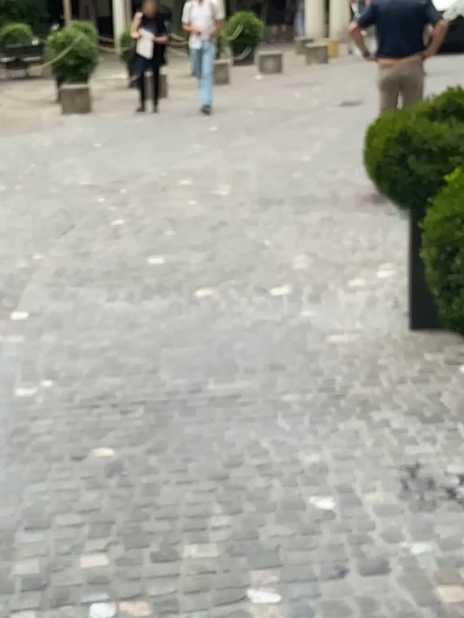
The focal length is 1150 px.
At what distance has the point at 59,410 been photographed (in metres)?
4.90

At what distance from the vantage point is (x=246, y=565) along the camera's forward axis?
344cm

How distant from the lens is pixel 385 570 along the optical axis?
3375mm

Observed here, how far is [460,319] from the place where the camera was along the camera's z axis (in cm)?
334
